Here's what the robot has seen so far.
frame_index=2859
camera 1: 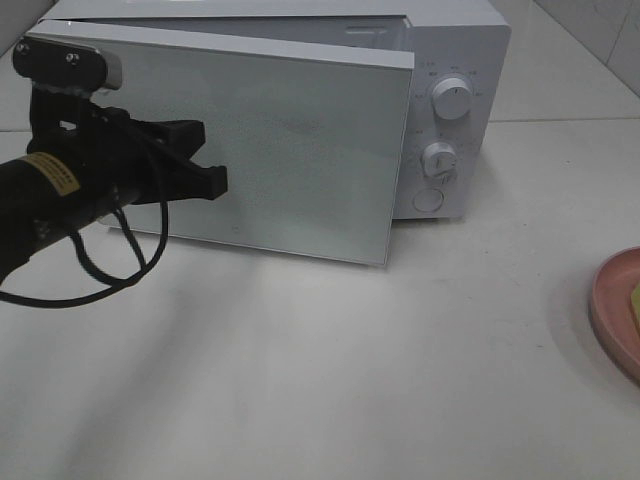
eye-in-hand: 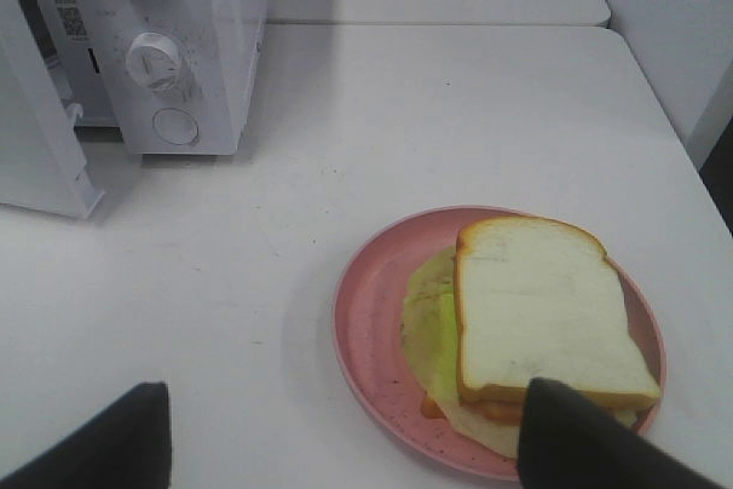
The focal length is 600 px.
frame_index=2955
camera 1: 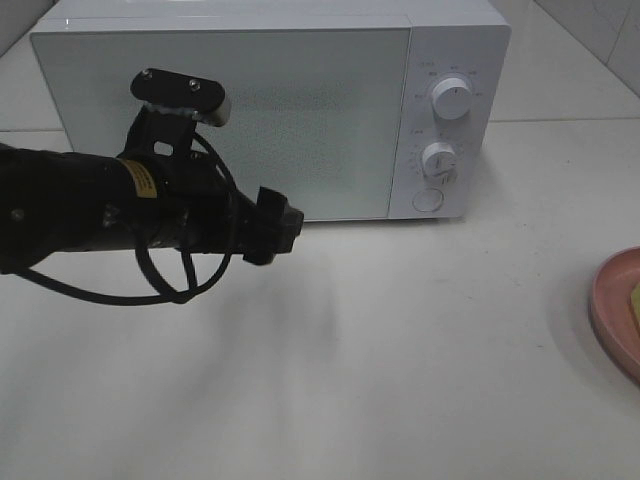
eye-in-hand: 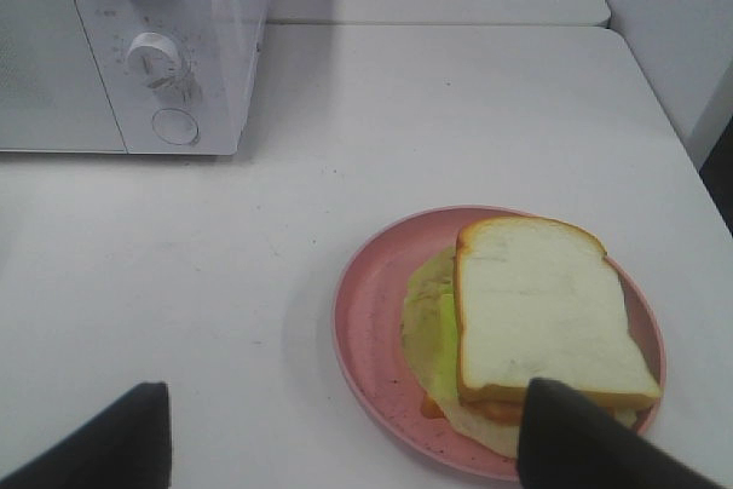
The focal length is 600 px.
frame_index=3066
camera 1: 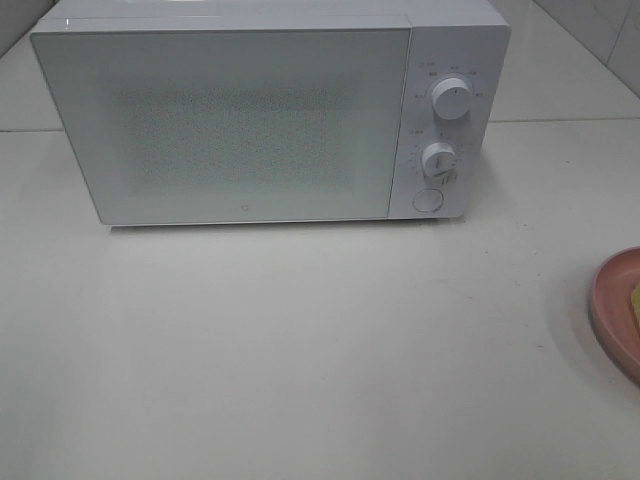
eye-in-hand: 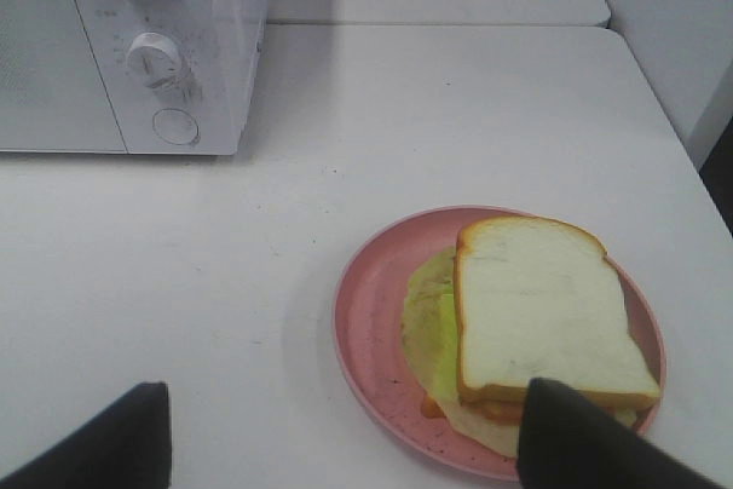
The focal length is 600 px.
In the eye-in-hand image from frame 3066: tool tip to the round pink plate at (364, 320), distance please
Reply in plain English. About 30.2 centimeters from the round pink plate at (364, 320).
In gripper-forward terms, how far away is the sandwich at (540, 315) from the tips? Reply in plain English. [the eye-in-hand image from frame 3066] It's 23.1 centimeters.
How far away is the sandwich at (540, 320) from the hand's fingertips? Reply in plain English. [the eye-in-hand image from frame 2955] 27.3 centimeters, roughly.
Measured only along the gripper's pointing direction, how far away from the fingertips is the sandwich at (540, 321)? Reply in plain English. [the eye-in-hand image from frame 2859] The sandwich at (540, 321): 22.7 centimeters.
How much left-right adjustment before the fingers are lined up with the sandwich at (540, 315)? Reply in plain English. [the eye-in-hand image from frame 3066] Approximately 12.4 centimeters to the right.
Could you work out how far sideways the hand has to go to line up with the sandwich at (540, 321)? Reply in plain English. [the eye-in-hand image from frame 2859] 12.2 centimeters to the right to line up with the sandwich at (540, 321).
